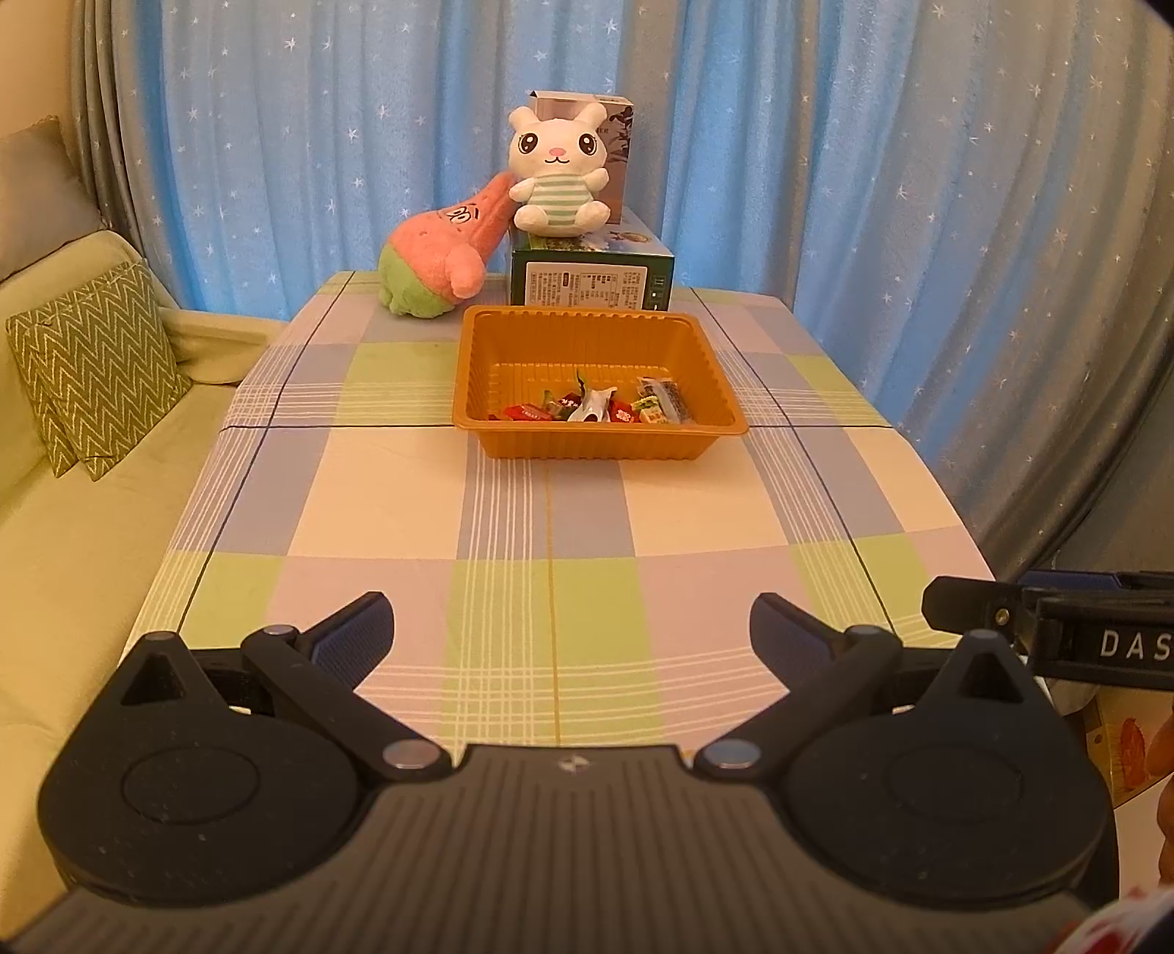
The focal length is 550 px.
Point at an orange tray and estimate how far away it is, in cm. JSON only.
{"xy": [519, 352], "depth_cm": 64.2}
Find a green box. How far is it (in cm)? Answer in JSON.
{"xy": [617, 266], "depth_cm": 65.8}
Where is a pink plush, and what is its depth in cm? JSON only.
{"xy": [434, 260], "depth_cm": 67.9}
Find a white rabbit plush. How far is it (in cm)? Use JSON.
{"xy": [556, 157], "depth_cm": 60.1}
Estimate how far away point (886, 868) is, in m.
0.036
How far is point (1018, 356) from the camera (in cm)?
90.4
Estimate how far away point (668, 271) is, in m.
0.669
